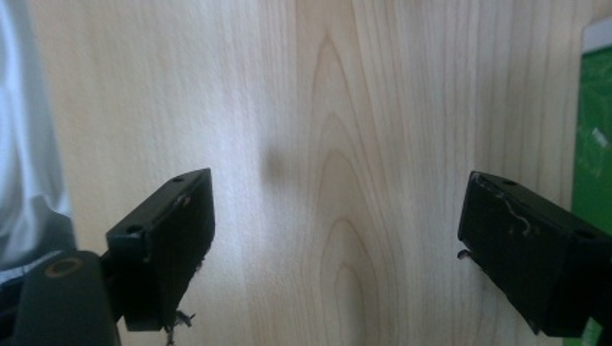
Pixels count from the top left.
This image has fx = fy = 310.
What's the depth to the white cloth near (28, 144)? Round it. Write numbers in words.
Eighteen centimetres.

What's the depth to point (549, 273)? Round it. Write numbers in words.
Six centimetres.

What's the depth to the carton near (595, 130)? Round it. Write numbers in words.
Twelve centimetres.

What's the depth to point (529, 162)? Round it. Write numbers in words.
Thirteen centimetres.

